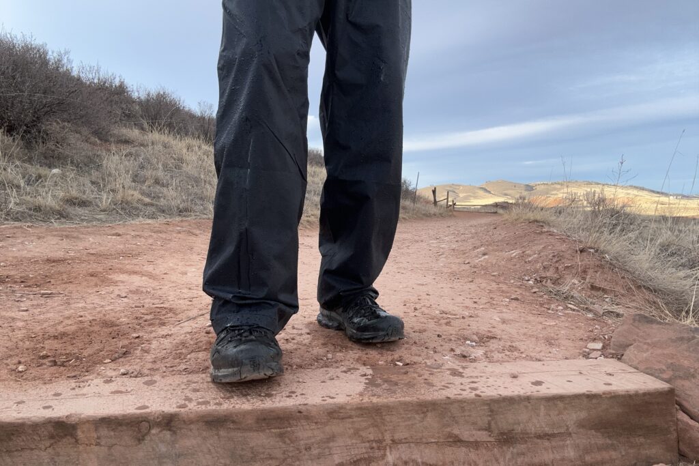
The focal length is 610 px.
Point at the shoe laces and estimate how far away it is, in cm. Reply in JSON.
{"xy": [244, 332], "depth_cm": 119.0}
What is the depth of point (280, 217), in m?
1.243
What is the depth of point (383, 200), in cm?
142.7
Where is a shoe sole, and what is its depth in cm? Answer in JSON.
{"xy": [355, 336], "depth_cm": 140.3}
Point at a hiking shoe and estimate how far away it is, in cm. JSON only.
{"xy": [362, 321], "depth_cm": 139.8}
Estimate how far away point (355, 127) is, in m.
1.407
